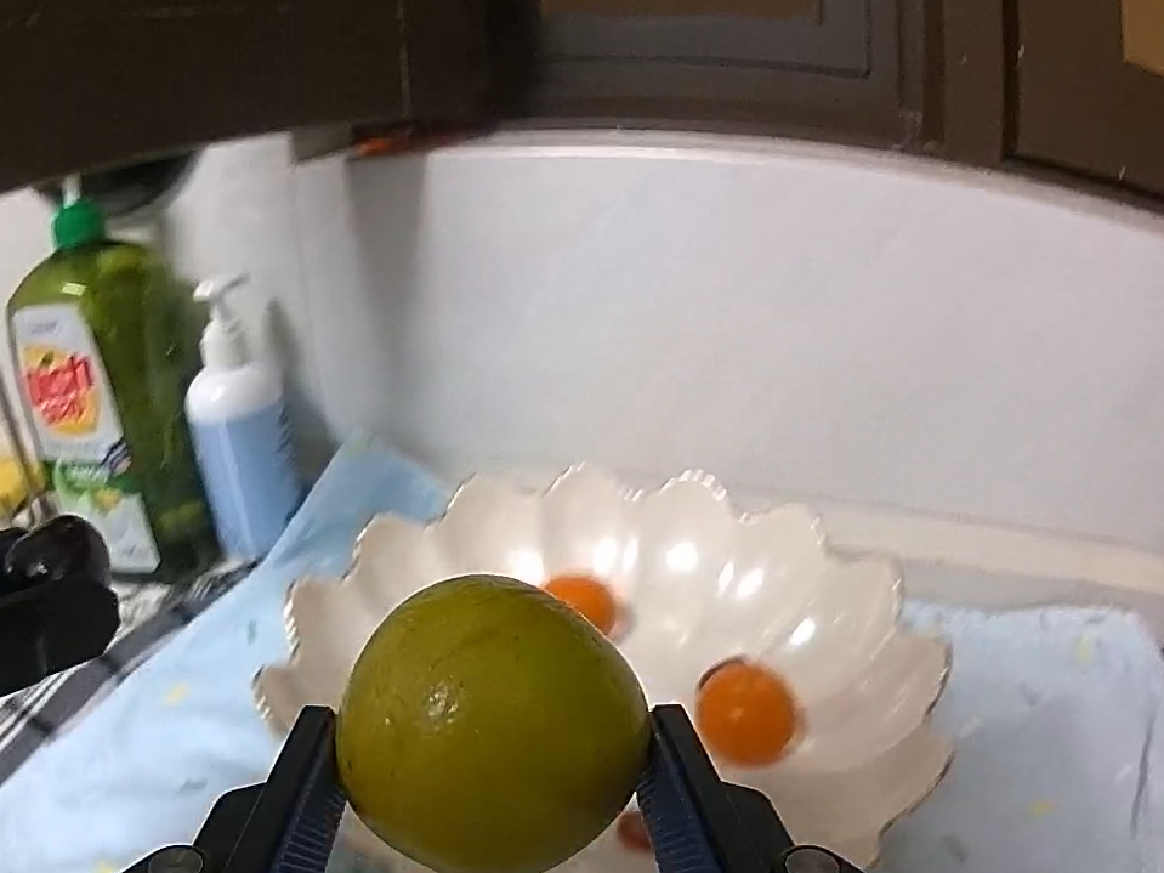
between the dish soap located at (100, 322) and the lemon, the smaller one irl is the lemon.
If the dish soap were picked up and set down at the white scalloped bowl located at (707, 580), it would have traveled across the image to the right.
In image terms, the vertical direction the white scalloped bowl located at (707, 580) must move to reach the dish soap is up.
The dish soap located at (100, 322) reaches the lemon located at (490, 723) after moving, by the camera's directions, 220 millimetres right, 139 millimetres down and 272 millimetres back.
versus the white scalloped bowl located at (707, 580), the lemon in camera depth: closer
